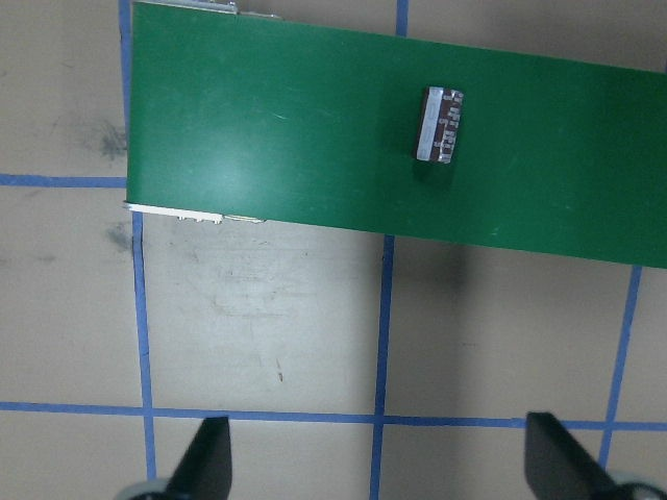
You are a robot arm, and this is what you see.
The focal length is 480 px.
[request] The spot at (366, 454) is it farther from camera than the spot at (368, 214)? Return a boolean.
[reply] true
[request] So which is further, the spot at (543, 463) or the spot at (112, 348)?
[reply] spot at (112, 348)
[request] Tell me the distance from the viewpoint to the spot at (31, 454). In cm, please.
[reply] 51.5
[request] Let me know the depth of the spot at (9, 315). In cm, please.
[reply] 48.2
